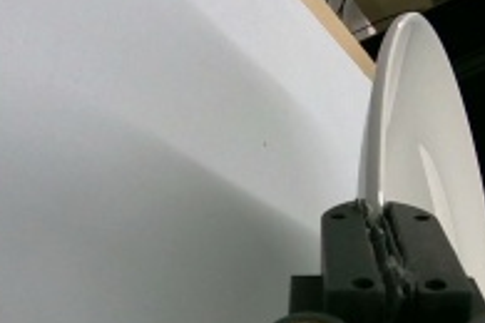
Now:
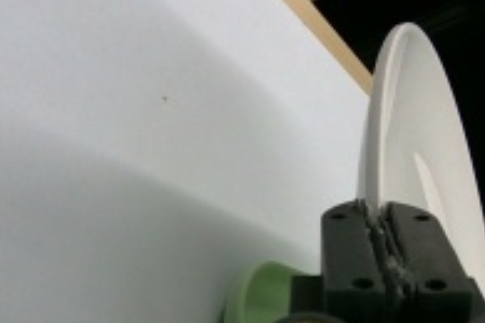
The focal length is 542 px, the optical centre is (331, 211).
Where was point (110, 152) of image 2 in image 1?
[225, 191]
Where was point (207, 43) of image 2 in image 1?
[290, 95]
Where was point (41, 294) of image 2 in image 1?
[183, 307]
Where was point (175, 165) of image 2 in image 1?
[270, 202]
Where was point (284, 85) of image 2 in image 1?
[350, 130]
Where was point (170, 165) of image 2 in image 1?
[267, 202]
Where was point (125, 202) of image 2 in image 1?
[237, 233]
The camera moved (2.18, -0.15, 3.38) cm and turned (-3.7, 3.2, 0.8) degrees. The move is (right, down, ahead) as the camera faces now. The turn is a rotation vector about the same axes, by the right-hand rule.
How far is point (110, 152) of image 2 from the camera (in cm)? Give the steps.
In image 1: (225, 191)
Lens distortion: small
Without the rotation = (225, 191) rotated by (3.7, -3.2, -0.8) degrees = (192, 157)
Parallax in x = 192 - 110 = 82 px
Pixels from centre = 192 - 331 = -139 px
Depth = (focal length * move right - pixels from centre * move ahead) / parallax = (542 * 2.18 - (-139) * 3.38) / 82 = (1181.56 - (-469.82)) / 82 = 1651.38 / 82 = 20.1 cm
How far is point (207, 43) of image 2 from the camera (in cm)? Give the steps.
In image 1: (290, 95)
Lens distortion: small
Without the rotation = (290, 95) rotated by (3.7, -3.2, -0.8) degrees = (257, 58)
Parallax in x = 257 - 207 = 50 px
Pixels from centre = 257 - 331 = -74 px
Depth = (focal length * move right - pixels from centre * move ahead) / parallax = (542 * 2.18 - (-74) * 3.38) / 50 = (1181.56 - (-250.12)) / 50 = 1431.68 / 50 = 28.6 cm
